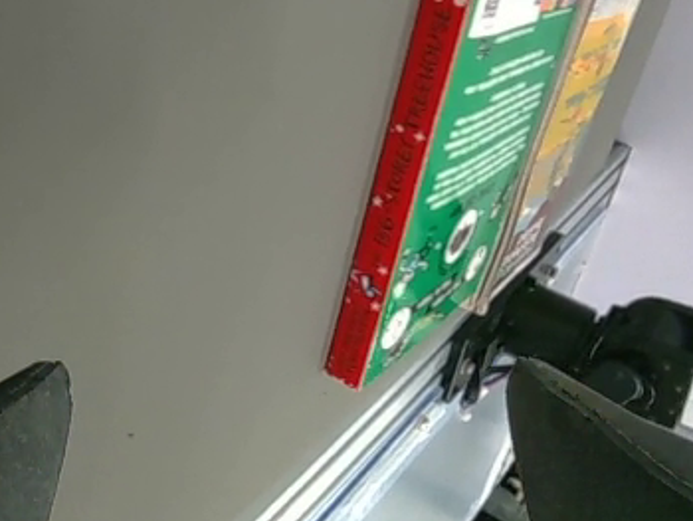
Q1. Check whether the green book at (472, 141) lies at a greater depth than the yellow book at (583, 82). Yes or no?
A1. No.

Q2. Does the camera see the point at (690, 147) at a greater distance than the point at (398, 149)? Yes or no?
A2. Yes.

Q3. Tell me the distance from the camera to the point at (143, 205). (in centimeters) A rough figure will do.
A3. 19

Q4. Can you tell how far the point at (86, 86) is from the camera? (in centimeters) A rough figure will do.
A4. 16

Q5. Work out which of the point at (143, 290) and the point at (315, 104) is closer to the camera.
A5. point at (143, 290)

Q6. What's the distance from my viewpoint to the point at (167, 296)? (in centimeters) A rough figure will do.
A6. 22

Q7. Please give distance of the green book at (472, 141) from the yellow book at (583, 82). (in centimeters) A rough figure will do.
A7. 13

